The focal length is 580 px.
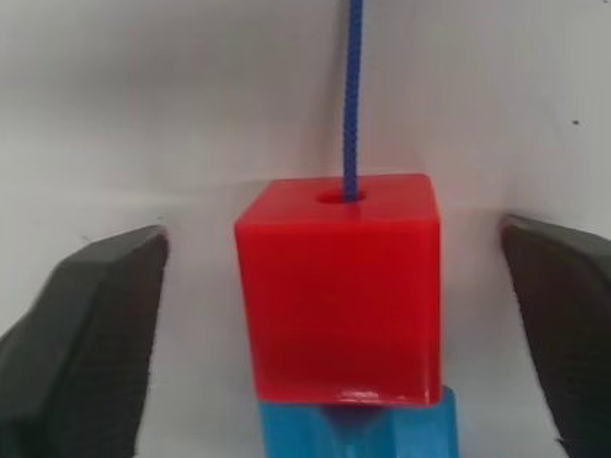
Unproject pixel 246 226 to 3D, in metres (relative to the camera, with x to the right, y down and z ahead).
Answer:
(-0.008, 0.000, 0.082)

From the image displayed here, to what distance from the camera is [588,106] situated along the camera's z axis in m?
0.10

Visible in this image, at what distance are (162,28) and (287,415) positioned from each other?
72 mm

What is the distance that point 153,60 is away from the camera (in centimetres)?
10.3

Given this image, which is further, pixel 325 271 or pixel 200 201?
pixel 200 201

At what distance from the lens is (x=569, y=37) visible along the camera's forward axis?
9.4 centimetres

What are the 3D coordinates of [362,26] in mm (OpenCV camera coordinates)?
(10, -35, 97)

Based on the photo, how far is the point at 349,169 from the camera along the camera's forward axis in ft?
0.30

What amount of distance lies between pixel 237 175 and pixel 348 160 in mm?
24

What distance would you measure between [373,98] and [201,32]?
0.108 feet

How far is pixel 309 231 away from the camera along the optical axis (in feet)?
0.26

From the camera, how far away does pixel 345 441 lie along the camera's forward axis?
9.8cm

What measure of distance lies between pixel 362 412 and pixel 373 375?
13 millimetres

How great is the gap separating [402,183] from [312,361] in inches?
1.28

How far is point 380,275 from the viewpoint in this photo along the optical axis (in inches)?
3.16

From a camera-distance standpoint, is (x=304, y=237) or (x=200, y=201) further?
(x=200, y=201)

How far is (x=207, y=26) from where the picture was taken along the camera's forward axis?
100 mm

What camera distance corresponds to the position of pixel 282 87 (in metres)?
0.10

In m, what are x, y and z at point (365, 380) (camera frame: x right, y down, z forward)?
(0.009, 0.022, 0.087)

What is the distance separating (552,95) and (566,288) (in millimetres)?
35
